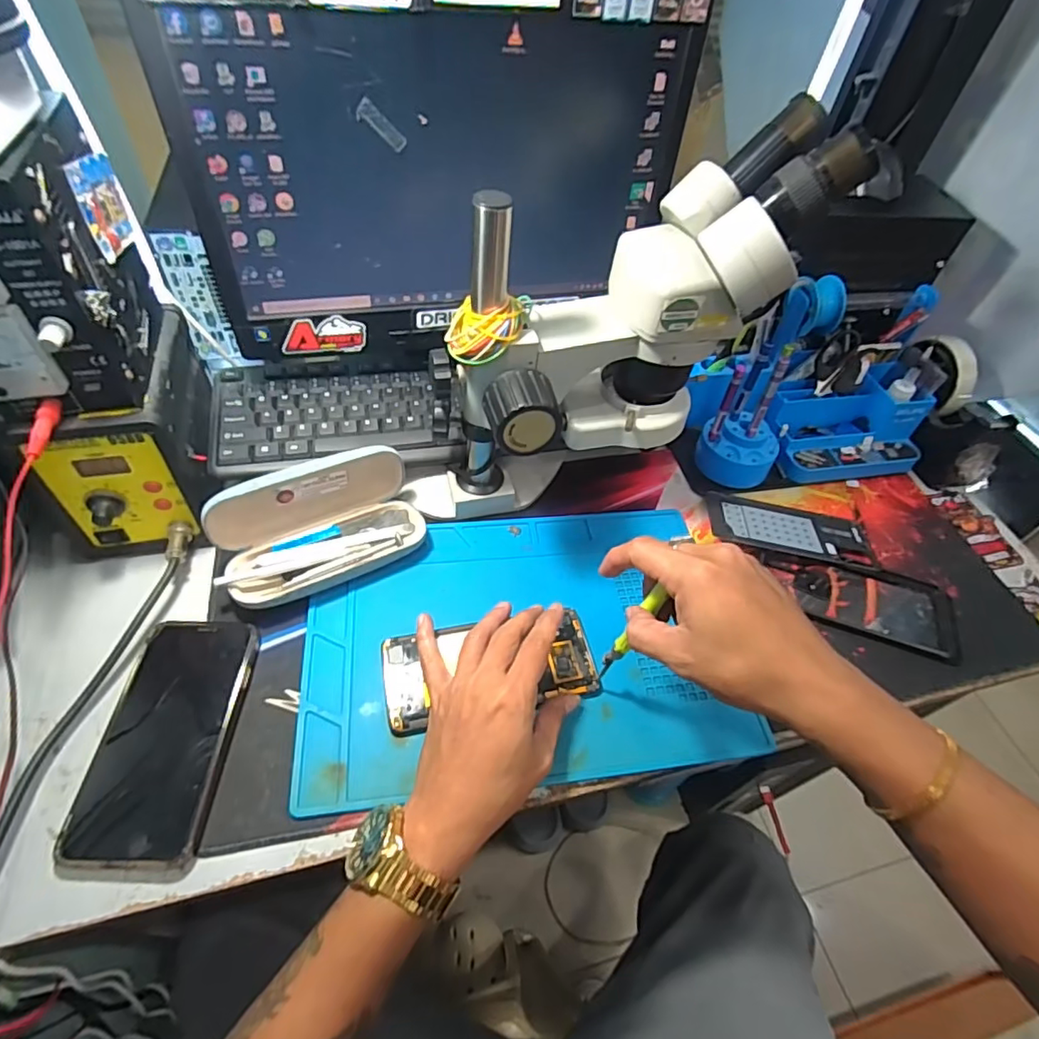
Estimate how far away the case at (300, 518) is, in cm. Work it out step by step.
Edges: (214, 582), (421, 513)
Real size ≈ 17.6 cm
Size in pixels = √((421 − 214)² + (582 − 513)²) = 218 px
Focal length ≈ 570 px
Distance from the camera = focal length × real size / size in pixels = 570 × 17.6 / 218 = 46.0 cm
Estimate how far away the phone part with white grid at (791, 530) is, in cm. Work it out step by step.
Edges: (708, 514), (871, 549)
Real size ≈ 16.1 cm
Size in pixels = √((871 − 708)² + (549 − 514)²) = 167 px
Distance from the camera = focal length × real size / size in pixels = 570 × 16.1 / 167 = 55.0 cm
